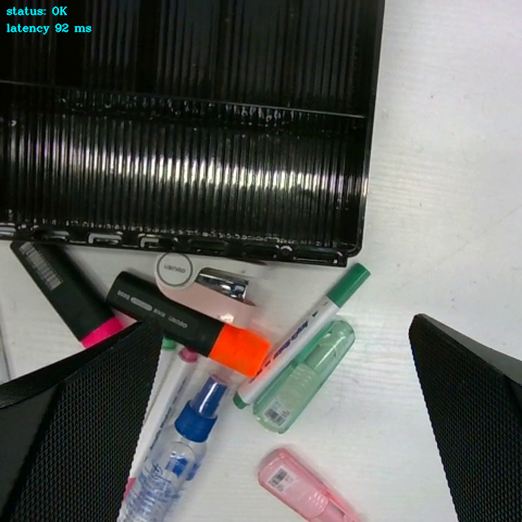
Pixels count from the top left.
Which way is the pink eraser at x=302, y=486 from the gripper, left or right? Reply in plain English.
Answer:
Right!
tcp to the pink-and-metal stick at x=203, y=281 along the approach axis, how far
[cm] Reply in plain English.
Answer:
7.5 centimeters along the approach axis.
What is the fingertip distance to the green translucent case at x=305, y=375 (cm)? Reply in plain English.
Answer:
Close to 13.6 centimeters.
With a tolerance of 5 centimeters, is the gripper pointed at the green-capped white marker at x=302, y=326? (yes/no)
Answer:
No.
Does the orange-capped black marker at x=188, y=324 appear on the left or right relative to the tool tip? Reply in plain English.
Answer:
left
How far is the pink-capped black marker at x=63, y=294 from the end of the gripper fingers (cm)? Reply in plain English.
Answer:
Estimated at 17.3 centimeters.
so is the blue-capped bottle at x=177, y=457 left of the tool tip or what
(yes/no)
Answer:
Yes.
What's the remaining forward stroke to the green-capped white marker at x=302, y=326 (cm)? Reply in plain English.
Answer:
Around 6.6 centimeters to go.
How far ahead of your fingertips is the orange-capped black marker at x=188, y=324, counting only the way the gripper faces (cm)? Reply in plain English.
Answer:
6.0 centimeters forward.
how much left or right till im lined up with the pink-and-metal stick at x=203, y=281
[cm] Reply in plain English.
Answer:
Roughly 4.9 centimeters to the left.
